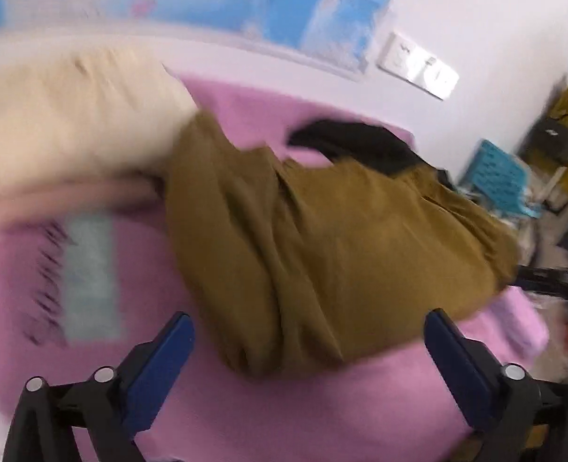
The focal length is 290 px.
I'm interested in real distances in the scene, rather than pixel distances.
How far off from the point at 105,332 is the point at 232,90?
403 mm

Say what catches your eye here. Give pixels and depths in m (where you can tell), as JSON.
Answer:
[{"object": "olive-brown garment", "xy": [332, 249]}, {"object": "pink bed", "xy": [288, 422], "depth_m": 0.175}, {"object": "cream pillow", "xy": [41, 116]}]

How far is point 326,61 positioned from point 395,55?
15.9 centimetres

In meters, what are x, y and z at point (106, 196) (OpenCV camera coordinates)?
(-0.164, -0.032, 0.228)

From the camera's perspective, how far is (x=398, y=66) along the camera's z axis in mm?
496

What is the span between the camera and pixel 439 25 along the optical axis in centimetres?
43.8

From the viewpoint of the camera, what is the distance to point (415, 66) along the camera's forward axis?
1.656 feet

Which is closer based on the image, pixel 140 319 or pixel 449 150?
pixel 140 319

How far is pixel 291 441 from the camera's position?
16.4 centimetres

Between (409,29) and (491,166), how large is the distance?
1.958 ft

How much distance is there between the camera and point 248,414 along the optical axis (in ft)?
0.555

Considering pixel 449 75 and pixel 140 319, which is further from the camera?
pixel 449 75

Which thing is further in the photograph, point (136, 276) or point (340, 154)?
point (340, 154)

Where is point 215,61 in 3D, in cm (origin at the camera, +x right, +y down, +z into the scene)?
(-11.2, -26.5, 38.9)

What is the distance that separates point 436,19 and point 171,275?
0.669 m

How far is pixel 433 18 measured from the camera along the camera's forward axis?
423 millimetres

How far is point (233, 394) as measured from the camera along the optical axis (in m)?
0.178

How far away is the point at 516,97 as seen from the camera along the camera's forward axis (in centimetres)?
66.7
